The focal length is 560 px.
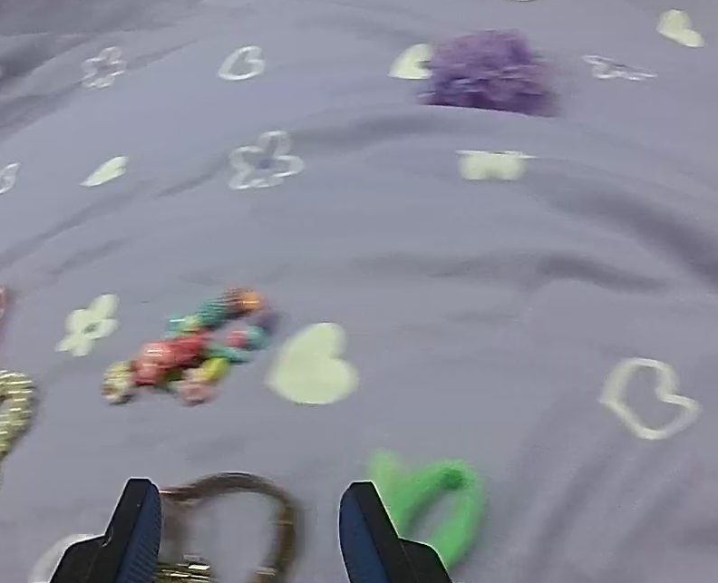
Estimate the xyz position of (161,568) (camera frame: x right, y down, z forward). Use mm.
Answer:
(-72, 106, 184)

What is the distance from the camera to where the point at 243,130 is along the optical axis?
36.8 centimetres

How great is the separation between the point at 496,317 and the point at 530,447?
61mm

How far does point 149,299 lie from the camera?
0.292 m

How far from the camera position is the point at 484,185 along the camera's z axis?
266 millimetres

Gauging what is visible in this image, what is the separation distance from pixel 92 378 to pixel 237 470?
0.364 feet

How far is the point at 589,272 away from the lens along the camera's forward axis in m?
0.225

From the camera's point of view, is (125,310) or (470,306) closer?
(470,306)

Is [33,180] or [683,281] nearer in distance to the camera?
[683,281]

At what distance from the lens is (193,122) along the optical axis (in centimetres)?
39.7

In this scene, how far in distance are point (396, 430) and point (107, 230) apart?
0.812ft

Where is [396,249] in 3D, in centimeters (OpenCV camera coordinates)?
(1.8, -1.9, 26.1)

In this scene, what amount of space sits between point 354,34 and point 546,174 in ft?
0.767

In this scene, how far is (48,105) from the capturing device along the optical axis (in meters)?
0.463

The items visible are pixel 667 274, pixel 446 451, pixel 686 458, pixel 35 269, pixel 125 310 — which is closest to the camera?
pixel 686 458

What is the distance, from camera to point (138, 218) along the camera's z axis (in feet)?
1.122

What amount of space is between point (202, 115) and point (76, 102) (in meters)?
0.165

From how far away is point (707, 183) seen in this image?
0.754 ft

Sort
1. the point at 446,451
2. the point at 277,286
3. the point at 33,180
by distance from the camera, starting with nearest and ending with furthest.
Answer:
the point at 446,451 → the point at 277,286 → the point at 33,180

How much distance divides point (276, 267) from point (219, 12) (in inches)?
12.22

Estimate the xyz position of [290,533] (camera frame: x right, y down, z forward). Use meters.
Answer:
(-0.022, 0.084, 0.181)

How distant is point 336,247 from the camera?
0.900ft

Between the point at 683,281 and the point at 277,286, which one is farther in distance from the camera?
the point at 277,286
